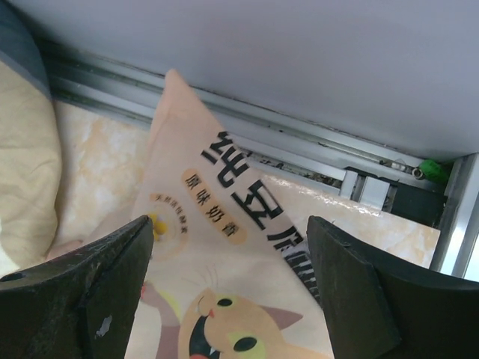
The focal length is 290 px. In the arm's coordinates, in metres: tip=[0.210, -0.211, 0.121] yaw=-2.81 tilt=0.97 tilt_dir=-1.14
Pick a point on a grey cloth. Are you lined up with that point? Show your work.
Grey cloth: pixel (19, 50)
Going straight down, the gripper lands at: (233, 221)
Offset right in the image ≈ -0.203 m
Offset up in the image ≈ 0.144 m
Image right, in the arm's axes = (cos(yaw), sin(yaw)) = (cos(-2.81), sin(-2.81)) = (-0.946, -0.326)
Image up, in the arm's axes = (-sin(yaw), cos(yaw)) = (0.326, -0.946)
Move = offset right × image right + offset up × image up = -0.203 × (-0.946, -0.326) + 0.144 × (0.326, -0.946) = (0.239, -0.070) m
Goal = tip + move = (0.210, -0.211) + (0.239, -0.070) = (0.449, -0.281) m
Distance to move = √(0.239² + (-0.070)²) = 0.249 m
Lined up (within 0.02 m)? 0.249 ≥ 0.02, so no
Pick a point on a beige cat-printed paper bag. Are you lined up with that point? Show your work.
Beige cat-printed paper bag: pixel (225, 295)
Going straight down, the gripper lands at: (233, 221)
Offset right in the image ≈ -0.006 m
Offset up in the image ≈ -0.042 m
Image right, in the arm's axes = (cos(yaw), sin(yaw)) = (cos(-2.81), sin(-2.81)) = (-0.946, -0.326)
Image up, in the arm's axes = (-sin(yaw), cos(yaw)) = (0.326, -0.946)
Move = offset right × image right + offset up × image up = -0.006 × (-0.946, -0.326) + (-0.042) × (0.326, -0.946) = (-0.008, 0.042) m
Goal = tip + move = (0.210, -0.211) + (-0.008, 0.042) = (0.202, -0.169) m
Distance to move = √((-0.008)² + 0.042²) = 0.043 m
Lined up (within 0.02 m)? 0.043 ≥ 0.02, so no
